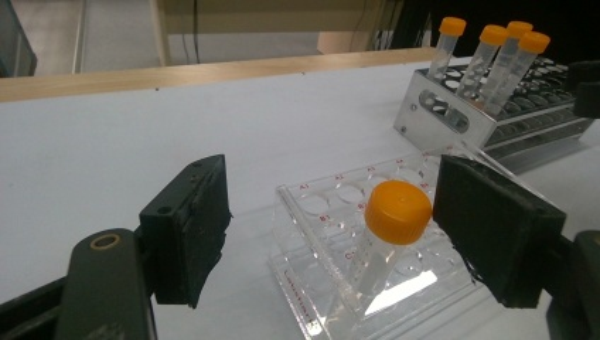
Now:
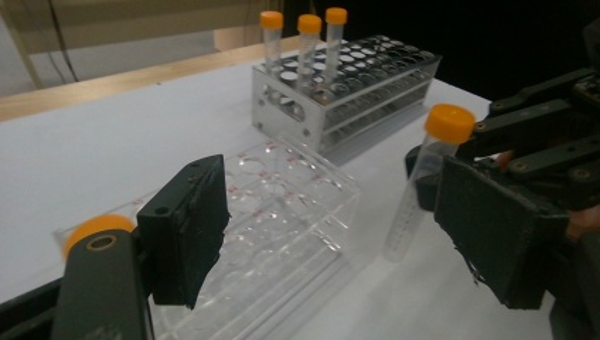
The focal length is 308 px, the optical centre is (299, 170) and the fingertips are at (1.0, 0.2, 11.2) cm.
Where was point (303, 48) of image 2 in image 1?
[478, 59]
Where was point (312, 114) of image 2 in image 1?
[478, 127]
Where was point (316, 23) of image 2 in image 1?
[503, 34]
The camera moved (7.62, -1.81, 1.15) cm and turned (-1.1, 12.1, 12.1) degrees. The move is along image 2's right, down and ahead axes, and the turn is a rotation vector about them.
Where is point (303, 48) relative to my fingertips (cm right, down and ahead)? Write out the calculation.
Same point in image 1: (478, 59)
Lens distortion: small
With the camera's turn undone = (478, 59) rotated by (1.1, -12.1, -12.1) degrees = (376, 36)
Disparity in x = 376 − 303 = 73 px
Pixels from centre = 376 − 299 = 77 px
Depth = (focal length × move right − pixels from centre × move ahead) / disparity = (308 × 7.62 − 77 × 1.15) / 73 = (2346.96 − 88.55) / 73 = 2258.41 / 73 = 30.9 cm
Right of the camera = (x − centre x) × depth / focal length = (303 − 299) × 30.9 / 308 = 0.4 cm
Down from the camera = (y − centre y) × depth / focal length = (48 − 170) × 30.9 / 308 = -12.2 cm
From the fingertips = (right, down, depth) − fingertips = (0.4, -12.2, 30.9) − (1.0, 0.2, 11.2) = (-0.6, -12.4, 19.7) cm
Between the fingers? no
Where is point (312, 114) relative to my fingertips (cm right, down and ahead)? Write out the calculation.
Same point in image 1: (478, 127)
Lens distortion: small
With the camera's turn undone = (478, 127) rotated by (1.1, -12.1, -12.1) degrees = (388, 98)
Disparity in x = 388 − 312 = 76 px
Pixels from centre = 388 − 299 = 89 px
Depth = (focal length × move right − pixels from centre × move ahead) / disparity = (308 × 7.62 − 89 × 1.15) / 76 = (2346.96 − 102.35) / 76 = 2244.61 / 76 = 29.5 cm
Right of the camera = (x − centre x) × depth / focal length = (312 − 299) × 29.5 / 308 = 1.2 cm
Down from the camera = (y − centre y) × depth / focal length = (114 − 170) × 29.5 / 308 = -5.4 cm
From the fingertips = (right, down, depth) − fingertips = (1.2, -5.4, 29.5) − (1.0, 0.2, 11.2) = (0.2, -5.6, 18.3) cm
Between the fingers? no
